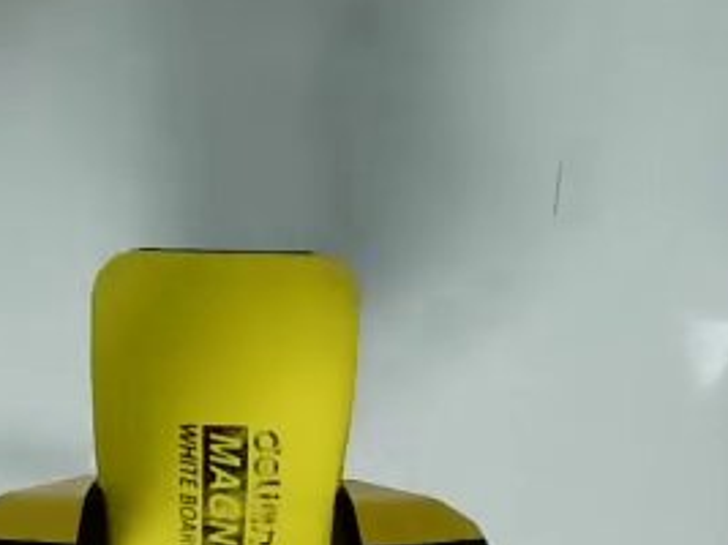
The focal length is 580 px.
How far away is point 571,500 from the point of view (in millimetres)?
224

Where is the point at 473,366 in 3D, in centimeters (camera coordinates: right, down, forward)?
(4.1, 3.4, 20.8)

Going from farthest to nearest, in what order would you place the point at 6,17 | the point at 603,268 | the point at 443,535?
the point at 603,268
the point at 6,17
the point at 443,535

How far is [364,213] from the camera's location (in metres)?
0.195

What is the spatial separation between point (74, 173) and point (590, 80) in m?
0.200

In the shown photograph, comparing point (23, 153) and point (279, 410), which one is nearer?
point (279, 410)

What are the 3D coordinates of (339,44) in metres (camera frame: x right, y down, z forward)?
(-0.006, -0.079, 0.190)

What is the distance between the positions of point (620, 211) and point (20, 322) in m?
0.232

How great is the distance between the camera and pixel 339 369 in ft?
0.320

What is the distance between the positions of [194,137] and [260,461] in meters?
0.123

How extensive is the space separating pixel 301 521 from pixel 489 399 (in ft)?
0.424

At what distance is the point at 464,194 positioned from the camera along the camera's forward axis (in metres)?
0.203

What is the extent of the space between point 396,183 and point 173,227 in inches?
3.05

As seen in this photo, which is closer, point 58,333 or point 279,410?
point 279,410

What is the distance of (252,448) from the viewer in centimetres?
9.3

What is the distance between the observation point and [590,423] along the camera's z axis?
8.76 inches

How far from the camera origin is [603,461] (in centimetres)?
22.6

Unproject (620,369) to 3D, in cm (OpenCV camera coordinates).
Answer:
(11.0, 4.1, 22.4)

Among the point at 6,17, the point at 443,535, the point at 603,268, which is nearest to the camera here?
the point at 443,535

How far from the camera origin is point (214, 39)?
0.592 feet

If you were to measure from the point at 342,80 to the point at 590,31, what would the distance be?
11.2cm

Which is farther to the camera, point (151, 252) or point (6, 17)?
point (6, 17)

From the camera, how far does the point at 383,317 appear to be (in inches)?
7.84
